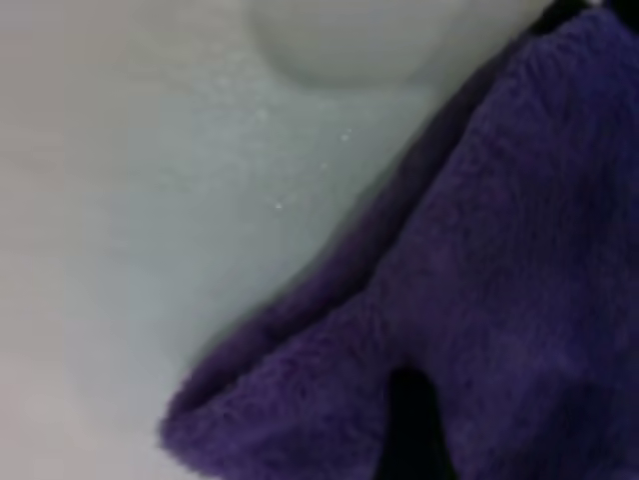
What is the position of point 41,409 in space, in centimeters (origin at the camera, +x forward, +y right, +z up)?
(14.0, -6.2, -3.7)

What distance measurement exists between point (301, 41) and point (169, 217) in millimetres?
47

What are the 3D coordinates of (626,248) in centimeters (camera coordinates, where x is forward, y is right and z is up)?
(12.0, 6.1, -0.1)

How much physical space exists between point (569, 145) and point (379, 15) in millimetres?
46

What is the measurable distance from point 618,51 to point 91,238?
0.11 metres

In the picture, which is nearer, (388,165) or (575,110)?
(575,110)

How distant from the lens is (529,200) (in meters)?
0.12

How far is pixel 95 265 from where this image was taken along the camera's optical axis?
5.26 inches

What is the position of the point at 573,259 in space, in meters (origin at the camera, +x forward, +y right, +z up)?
(0.121, 0.051, -0.003)

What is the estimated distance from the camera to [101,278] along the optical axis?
13.4 cm

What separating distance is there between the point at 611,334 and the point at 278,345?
0.222 feet

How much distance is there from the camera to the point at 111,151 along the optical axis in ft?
0.42

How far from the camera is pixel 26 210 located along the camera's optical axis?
130 mm

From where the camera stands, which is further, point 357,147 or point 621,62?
point 357,147

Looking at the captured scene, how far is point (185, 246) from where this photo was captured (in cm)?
13.4

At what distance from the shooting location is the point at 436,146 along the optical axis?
120mm

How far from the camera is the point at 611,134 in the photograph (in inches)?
4.51

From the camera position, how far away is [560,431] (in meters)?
0.13

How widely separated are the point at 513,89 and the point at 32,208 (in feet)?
0.33

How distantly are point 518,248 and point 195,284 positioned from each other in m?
0.07
